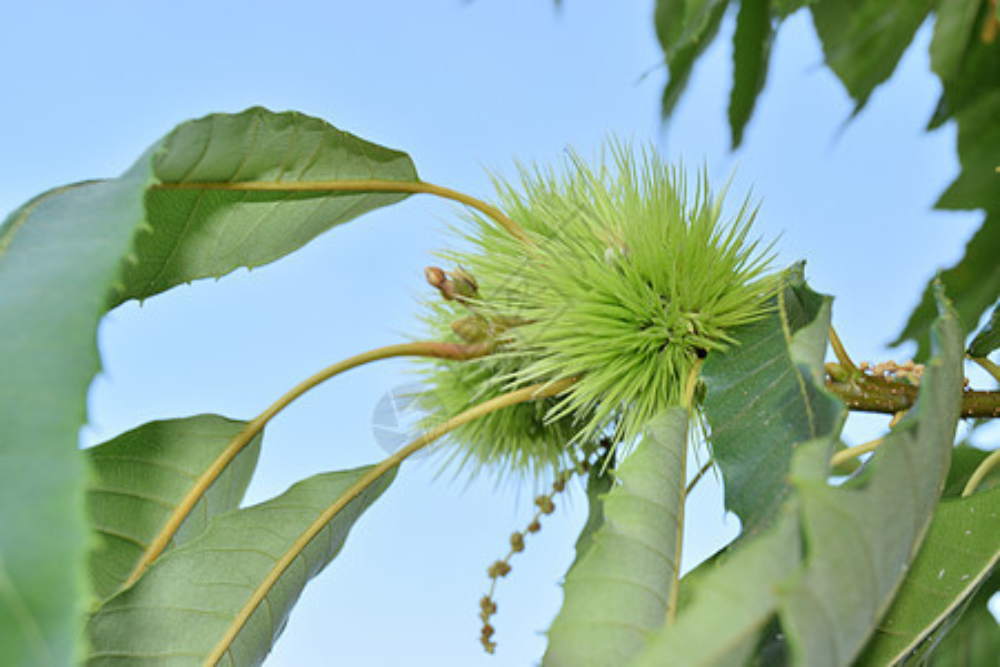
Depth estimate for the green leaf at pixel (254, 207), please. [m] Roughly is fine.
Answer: 0.30m
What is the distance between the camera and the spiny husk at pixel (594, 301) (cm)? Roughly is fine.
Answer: 30cm
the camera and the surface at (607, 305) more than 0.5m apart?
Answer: no
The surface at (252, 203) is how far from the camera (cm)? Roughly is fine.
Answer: 29cm
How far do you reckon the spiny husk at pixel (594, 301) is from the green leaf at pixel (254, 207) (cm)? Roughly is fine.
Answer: 7cm
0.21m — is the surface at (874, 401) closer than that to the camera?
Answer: no
